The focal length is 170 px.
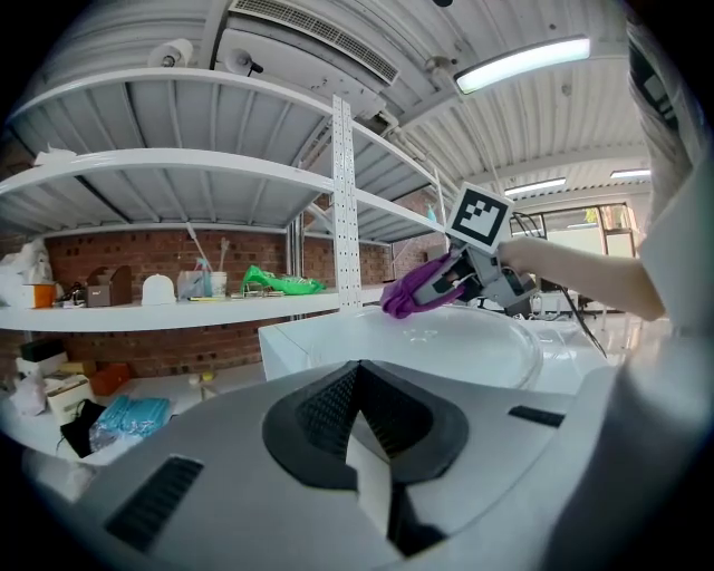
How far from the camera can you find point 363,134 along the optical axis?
713 millimetres

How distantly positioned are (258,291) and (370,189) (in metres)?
1.304

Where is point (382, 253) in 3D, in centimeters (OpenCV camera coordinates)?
(25.7, -29.8, 173.6)

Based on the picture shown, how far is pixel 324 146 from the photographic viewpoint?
2.861 ft

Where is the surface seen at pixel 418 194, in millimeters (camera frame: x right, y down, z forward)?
(964, -1379, 2387)

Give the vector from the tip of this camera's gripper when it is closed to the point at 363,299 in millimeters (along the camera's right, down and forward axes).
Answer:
(13, 14, 534)

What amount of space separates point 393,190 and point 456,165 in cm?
201.8

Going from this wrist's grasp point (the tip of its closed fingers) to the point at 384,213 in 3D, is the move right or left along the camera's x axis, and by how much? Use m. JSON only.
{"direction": "right", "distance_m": 0.146}

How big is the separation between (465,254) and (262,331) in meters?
0.331

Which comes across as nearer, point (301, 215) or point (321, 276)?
point (301, 215)

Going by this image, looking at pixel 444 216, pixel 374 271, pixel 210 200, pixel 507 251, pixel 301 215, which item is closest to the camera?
pixel 507 251

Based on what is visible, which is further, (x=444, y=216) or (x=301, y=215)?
(x=444, y=216)

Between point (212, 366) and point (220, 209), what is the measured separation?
0.897m

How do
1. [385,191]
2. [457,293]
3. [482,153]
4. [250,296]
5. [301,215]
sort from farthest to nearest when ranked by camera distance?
1. [482,153]
2. [385,191]
3. [301,215]
4. [250,296]
5. [457,293]

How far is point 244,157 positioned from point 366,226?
0.889m

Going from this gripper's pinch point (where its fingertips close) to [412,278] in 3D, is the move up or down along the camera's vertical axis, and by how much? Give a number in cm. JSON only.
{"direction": "up", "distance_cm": 6.0}

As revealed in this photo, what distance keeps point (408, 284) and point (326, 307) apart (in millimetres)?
337

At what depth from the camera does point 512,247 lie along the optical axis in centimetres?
16.3

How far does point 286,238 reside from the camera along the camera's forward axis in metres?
1.017

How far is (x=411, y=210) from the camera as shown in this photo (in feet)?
7.212

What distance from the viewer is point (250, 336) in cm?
93.2

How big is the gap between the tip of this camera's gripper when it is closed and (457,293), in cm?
19.0

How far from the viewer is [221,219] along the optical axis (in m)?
0.757

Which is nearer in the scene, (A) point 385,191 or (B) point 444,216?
(B) point 444,216

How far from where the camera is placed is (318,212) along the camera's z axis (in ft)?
2.432

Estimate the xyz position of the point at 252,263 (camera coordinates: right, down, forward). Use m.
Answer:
(-0.656, -0.114, 0.950)

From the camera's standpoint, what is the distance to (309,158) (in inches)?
38.23
